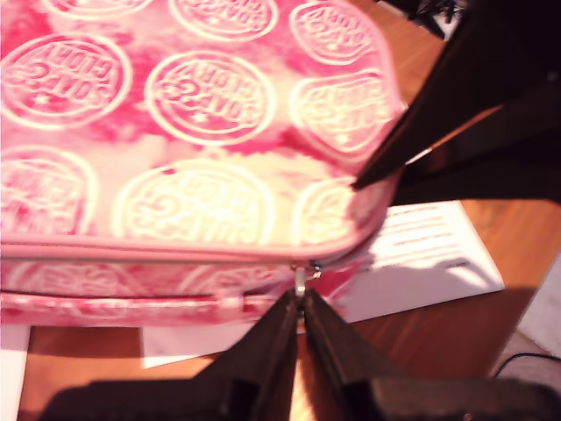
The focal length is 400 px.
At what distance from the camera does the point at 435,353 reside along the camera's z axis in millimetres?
216

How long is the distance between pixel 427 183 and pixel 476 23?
6.2 centimetres

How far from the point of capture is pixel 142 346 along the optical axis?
0.671 feet

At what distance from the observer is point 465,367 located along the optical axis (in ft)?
0.701

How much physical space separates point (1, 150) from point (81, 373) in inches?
4.79

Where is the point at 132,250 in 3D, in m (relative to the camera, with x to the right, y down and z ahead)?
(-0.046, 0.010, 0.118)

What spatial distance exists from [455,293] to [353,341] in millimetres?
167

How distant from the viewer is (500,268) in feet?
0.818

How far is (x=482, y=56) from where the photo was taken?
4.03 inches

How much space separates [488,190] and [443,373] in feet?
0.390

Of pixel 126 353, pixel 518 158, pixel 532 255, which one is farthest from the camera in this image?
pixel 532 255

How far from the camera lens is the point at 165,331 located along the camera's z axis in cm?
21.0

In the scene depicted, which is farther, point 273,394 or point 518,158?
point 518,158

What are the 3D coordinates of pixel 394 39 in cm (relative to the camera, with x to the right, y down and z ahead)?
(10.2, -16.7, 37.7)

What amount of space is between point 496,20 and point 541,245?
217 millimetres

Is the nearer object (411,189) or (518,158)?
(518,158)

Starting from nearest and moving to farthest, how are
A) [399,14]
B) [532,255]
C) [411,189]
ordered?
[411,189], [532,255], [399,14]

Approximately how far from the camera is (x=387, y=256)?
0.246 m

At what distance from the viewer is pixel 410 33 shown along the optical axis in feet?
1.259

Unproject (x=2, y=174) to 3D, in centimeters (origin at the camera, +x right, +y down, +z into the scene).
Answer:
(-8.6, -1.2, 12.0)

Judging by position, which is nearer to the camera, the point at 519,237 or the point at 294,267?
the point at 294,267

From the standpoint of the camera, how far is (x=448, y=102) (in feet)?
0.393

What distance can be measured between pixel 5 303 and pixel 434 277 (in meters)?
0.213
